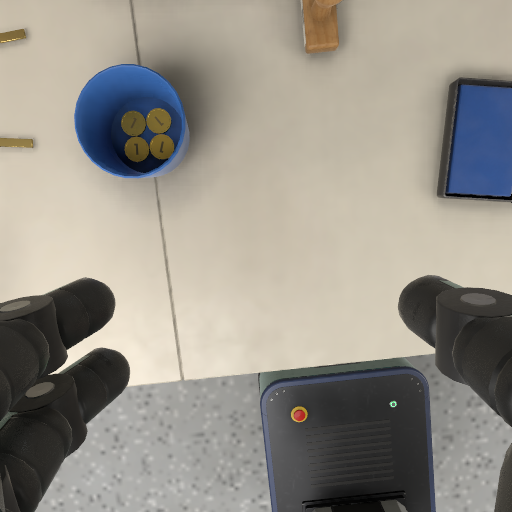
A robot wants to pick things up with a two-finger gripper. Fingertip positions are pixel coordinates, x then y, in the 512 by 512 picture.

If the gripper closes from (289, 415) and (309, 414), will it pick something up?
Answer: Yes

